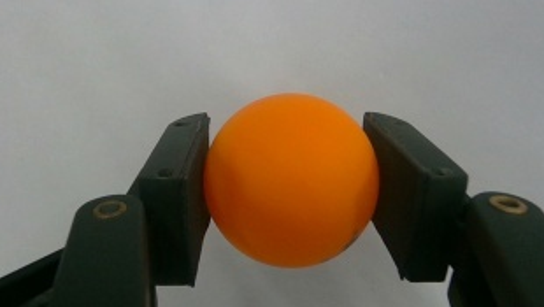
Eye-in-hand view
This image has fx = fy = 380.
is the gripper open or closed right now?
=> closed around something
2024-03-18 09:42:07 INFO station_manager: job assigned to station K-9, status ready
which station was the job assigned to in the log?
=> station K-9
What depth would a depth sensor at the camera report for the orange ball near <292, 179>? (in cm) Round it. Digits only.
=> 9
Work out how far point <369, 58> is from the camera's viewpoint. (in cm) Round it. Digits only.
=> 15
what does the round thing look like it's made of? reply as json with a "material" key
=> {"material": "plastic"}
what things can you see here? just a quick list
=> an orange ball, dark gripper jaws, a pale plain surface
